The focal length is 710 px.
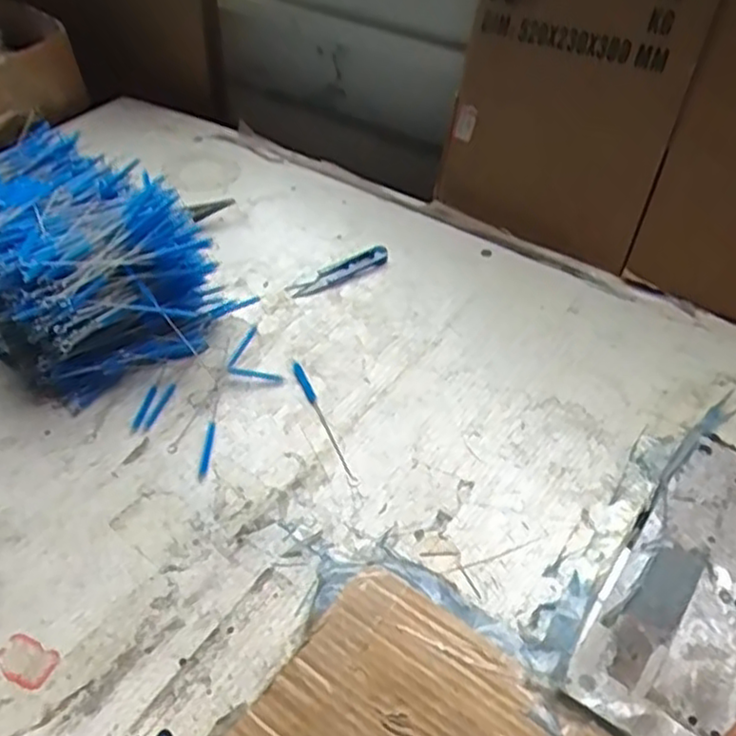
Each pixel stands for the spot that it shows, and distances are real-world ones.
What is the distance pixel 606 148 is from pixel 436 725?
0.517m

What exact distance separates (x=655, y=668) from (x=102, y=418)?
417mm

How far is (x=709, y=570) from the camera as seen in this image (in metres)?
0.448

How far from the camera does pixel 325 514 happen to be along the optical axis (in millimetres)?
490

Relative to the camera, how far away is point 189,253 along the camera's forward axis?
1.892 ft

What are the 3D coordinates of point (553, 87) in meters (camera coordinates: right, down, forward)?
(0.177, -0.267, 0.679)

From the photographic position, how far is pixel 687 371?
23.18 inches

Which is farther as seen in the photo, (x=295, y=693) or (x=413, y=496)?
(x=413, y=496)

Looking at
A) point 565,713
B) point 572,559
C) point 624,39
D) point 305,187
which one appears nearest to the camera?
point 565,713

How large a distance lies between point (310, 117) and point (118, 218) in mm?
402

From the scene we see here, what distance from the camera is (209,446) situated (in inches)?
20.75

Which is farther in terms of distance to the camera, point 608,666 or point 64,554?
point 64,554

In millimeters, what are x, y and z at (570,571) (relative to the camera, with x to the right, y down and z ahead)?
(130, 131, 460)

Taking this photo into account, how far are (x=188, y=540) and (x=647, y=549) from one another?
0.298 metres

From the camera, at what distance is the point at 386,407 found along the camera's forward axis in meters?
0.561

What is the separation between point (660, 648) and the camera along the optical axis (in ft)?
1.350

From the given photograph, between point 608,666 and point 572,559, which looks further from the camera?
point 572,559

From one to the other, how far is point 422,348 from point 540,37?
321 mm

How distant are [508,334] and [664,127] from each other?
0.225 meters

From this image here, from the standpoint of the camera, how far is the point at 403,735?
38.7 cm

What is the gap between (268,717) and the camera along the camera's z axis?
1.298 feet

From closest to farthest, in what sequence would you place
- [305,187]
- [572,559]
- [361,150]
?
1. [572,559]
2. [305,187]
3. [361,150]

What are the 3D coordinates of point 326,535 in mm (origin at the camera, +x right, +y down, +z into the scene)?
(-28, 112, 478)
